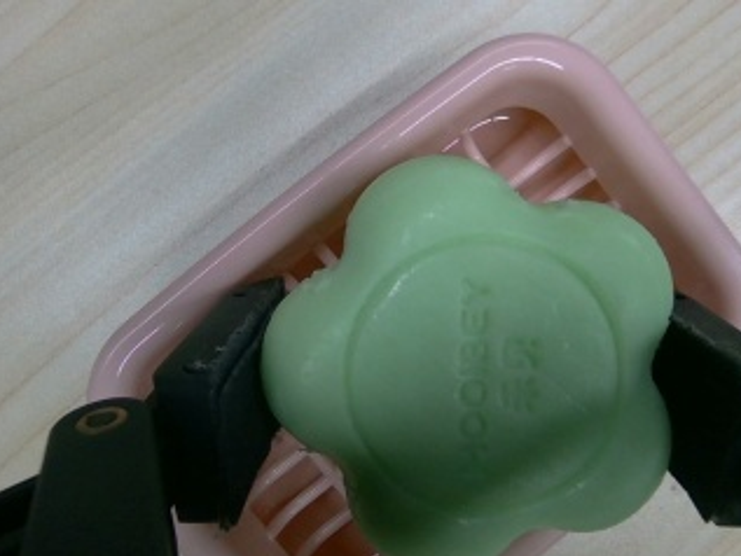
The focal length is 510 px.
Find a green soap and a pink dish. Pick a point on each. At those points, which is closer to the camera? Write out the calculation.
Green soap: pixel (459, 349), depth ≈ 7.0 cm
Pink dish: pixel (524, 110), depth ≈ 11.3 cm
Comparison: 7.0 < 11.3
Closer: green soap
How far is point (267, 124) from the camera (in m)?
0.127
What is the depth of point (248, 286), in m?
0.096
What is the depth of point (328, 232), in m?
0.103
